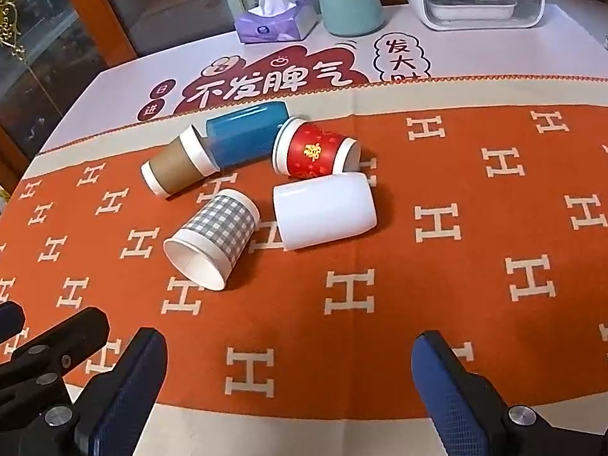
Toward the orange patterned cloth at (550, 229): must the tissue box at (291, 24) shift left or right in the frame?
right
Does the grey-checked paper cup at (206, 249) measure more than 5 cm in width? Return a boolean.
True
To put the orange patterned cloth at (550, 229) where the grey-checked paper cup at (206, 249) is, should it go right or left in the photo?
left
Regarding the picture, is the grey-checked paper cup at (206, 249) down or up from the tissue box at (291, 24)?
down
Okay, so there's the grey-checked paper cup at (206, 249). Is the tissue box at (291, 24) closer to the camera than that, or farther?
farther
